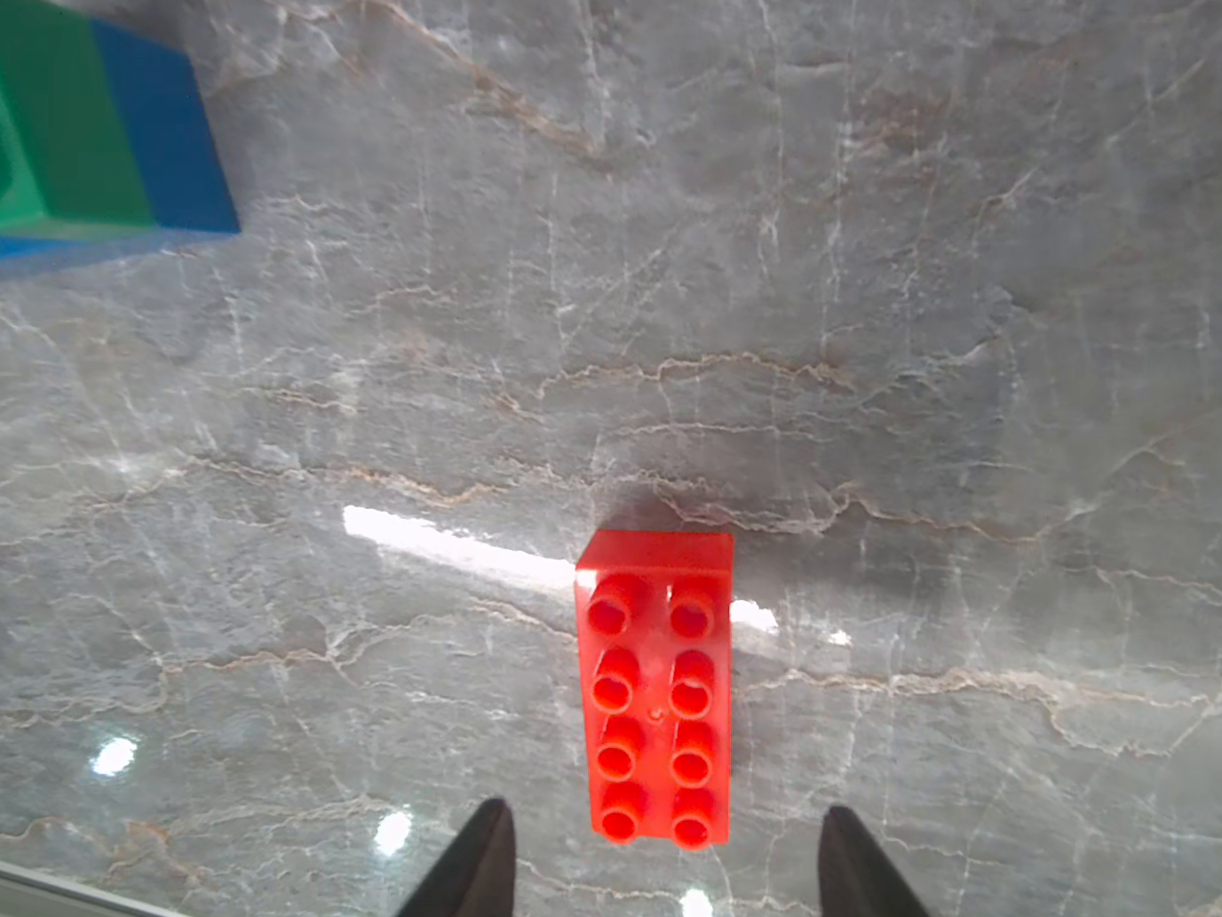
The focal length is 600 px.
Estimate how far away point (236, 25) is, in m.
0.12
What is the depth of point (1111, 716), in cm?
13.6
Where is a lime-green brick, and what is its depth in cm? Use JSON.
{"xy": [20, 146], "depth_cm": 9.0}
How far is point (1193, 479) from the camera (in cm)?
11.9
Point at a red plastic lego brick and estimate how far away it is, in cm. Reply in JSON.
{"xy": [654, 583], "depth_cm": 12.0}
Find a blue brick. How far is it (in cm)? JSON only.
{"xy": [151, 79], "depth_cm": 11.1}
